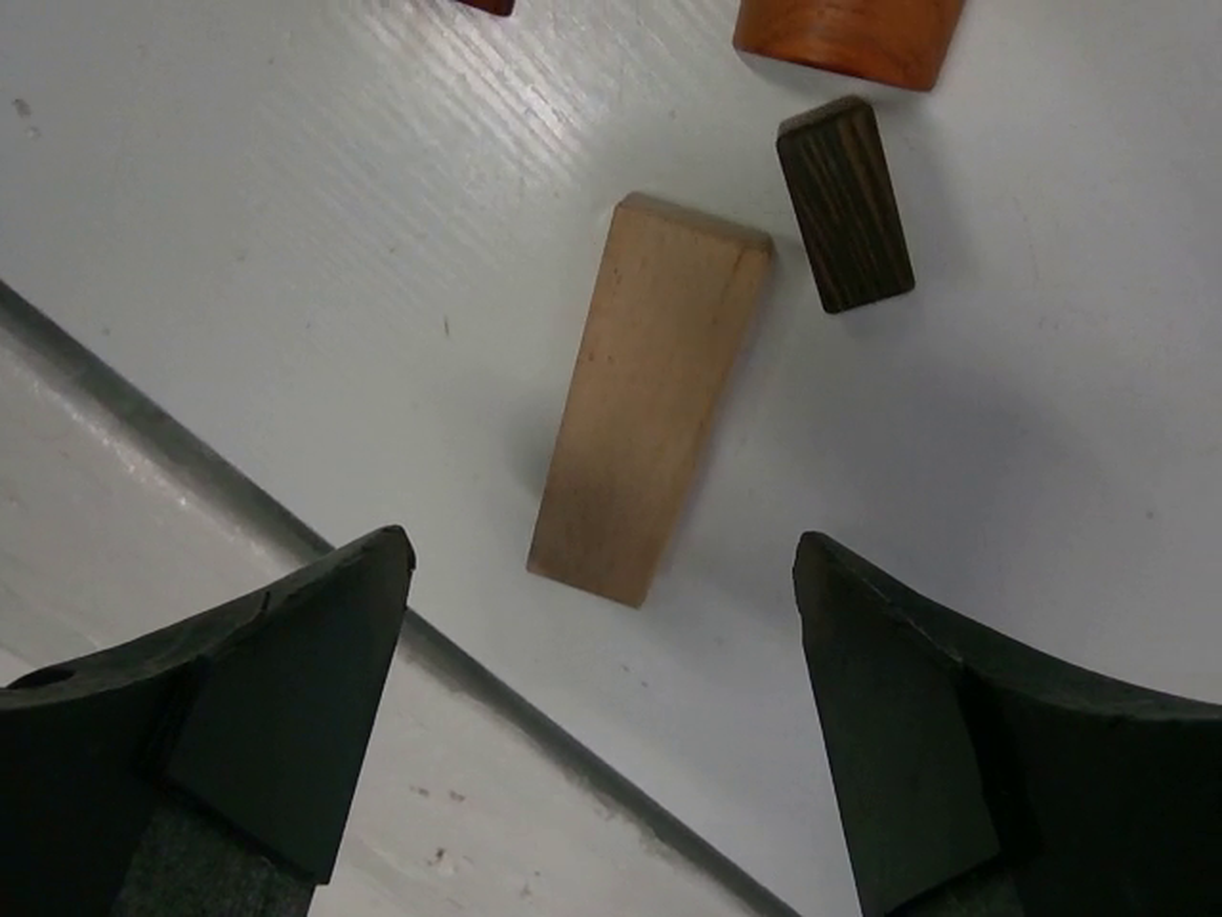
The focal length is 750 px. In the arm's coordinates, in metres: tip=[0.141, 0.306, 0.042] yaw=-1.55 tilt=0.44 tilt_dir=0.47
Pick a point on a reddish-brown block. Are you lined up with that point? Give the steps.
Reddish-brown block: at (846, 31)
Spot straight below the gripper: (621, 498)
Offset right in the picture ≈ 0.037 m
Offset up in the picture ≈ 0.090 m
Picture right, in the arm's axes = (cos(yaw), sin(yaw)) = (cos(-1.55), sin(-1.55)) = (0.021, -1.000)
Picture up, in the arm's axes = (-sin(yaw), cos(yaw)) = (1.000, 0.021)
Move = offset right * picture right + offset up * picture up = 0.037 * (0.021, -1.000) + 0.090 * (1.000, 0.021) = (0.091, -0.035) m
Target = tip + move = (0.141, 0.306) + (0.091, -0.035) = (0.232, 0.271) m
Length of the move = sqrt(0.091^2 + (-0.035)^2) = 0.097 m
Lined up (within 0.02 m)? 0.097 >= 0.02, so no
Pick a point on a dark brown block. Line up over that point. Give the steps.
Dark brown block: at (844, 205)
Spot straight below the gripper: (621, 498)
Offset right in the picture ≈ 0.039 m
Offset up in the picture ≈ 0.065 m
Picture right, in the arm's axes = (cos(yaw), sin(yaw)) = (cos(-1.55), sin(-1.55)) = (0.021, -1.000)
Picture up, in the arm's axes = (-sin(yaw), cos(yaw)) = (1.000, 0.021)
Move = offset right * picture right + offset up * picture up = 0.039 * (0.021, -1.000) + 0.065 * (1.000, 0.021) = (0.066, -0.038) m
Target = tip + move = (0.141, 0.306) + (0.066, -0.038) = (0.207, 0.268) m
Length of the move = sqrt(0.066^2 + (-0.038)^2) = 0.076 m
Lined up before the move (within 0.02 m)? 0.076 >= 0.02, so no
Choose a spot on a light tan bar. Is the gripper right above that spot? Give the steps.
Light tan bar: at (650, 398)
Spot straight below the gripper: (621, 498)
Offset right in the picture ≈ 0.005 m
Offset up in the picture ≈ 0.024 m
Picture right, in the arm's axes = (cos(yaw), sin(yaw)) = (cos(-1.55), sin(-1.55)) = (0.021, -1.000)
Picture up, in the arm's axes = (-sin(yaw), cos(yaw)) = (1.000, 0.021)
Move = offset right * picture right + offset up * picture up = 0.005 * (0.021, -1.000) + 0.024 * (1.000, 0.021) = (0.024, -0.004) m
Target = tip + move = (0.141, 0.306) + (0.024, -0.004) = (0.165, 0.302) m
Length of the move = sqrt(0.024^2 + (-0.004)^2) = 0.024 m
Lined up (within 0.02 m)? 0.024 >= 0.02, so no
